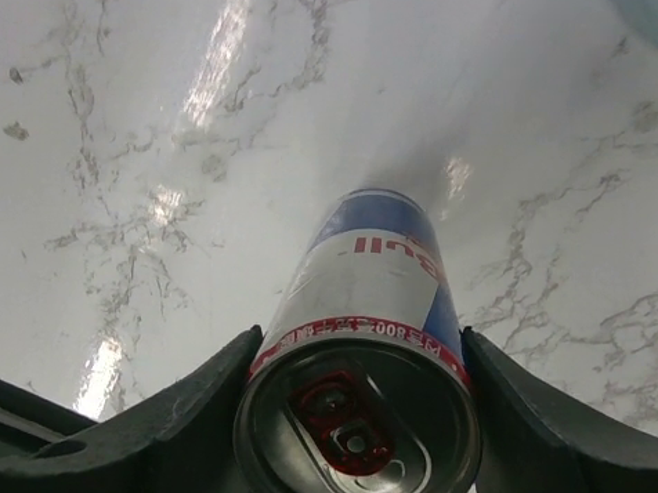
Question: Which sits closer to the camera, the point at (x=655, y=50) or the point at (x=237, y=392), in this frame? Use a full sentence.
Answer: Comparing how far the point at (x=655, y=50) and the point at (x=237, y=392) are from the camera, the nearer is the point at (x=237, y=392).

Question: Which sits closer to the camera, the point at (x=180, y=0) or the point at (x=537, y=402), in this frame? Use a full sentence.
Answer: Comparing how far the point at (x=180, y=0) and the point at (x=537, y=402) are from the camera, the nearer is the point at (x=537, y=402).

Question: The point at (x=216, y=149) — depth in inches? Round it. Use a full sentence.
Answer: The point at (x=216, y=149) appears at a camera distance of 10 in.

